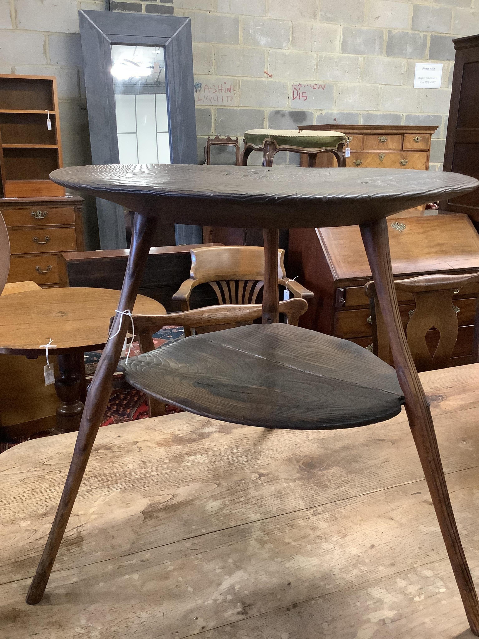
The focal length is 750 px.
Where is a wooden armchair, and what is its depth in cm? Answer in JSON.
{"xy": [233, 278], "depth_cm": 301.8}
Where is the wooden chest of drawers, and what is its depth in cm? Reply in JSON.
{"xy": [381, 146], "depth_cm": 482.3}
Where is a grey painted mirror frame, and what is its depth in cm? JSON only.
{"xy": [105, 107], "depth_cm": 451.2}
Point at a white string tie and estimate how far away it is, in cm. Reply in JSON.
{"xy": [119, 328], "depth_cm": 144.4}
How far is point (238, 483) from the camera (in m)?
1.630
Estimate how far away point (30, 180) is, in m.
4.541
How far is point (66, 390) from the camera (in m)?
2.655
